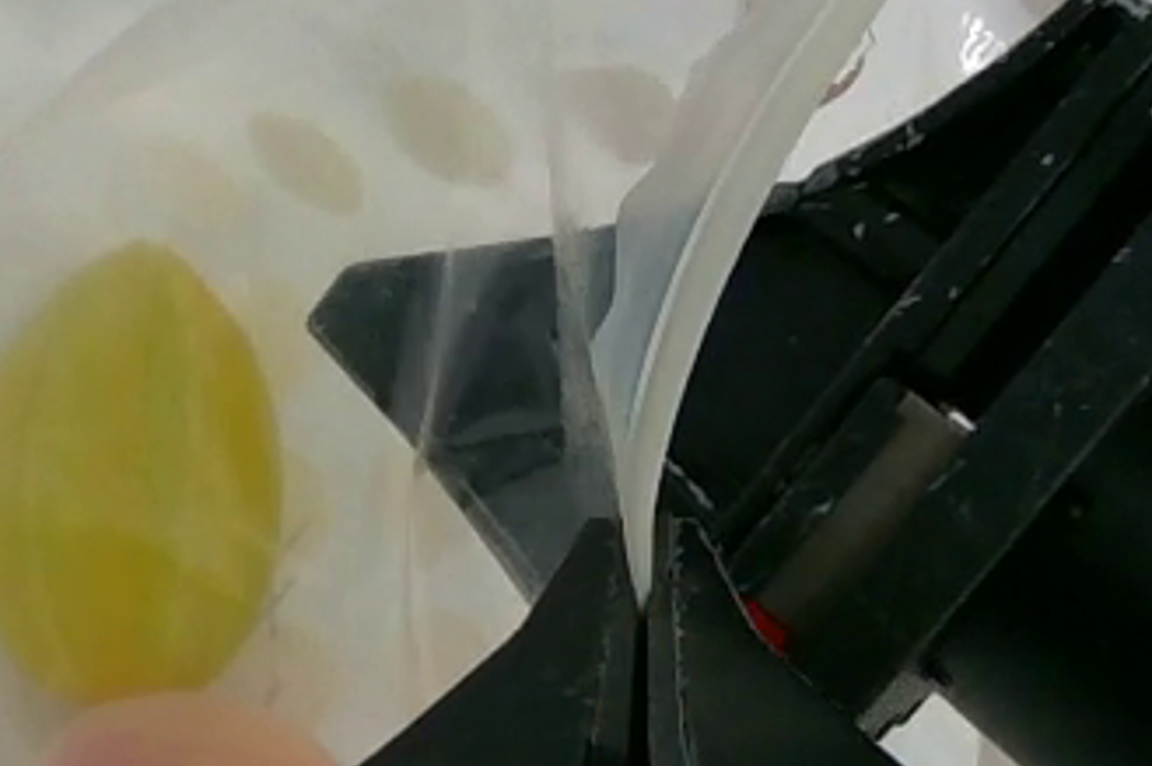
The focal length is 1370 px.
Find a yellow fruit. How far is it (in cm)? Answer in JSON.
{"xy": [120, 449], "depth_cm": 31.0}
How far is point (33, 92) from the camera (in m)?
0.318
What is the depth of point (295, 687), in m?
0.324
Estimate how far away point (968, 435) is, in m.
0.142
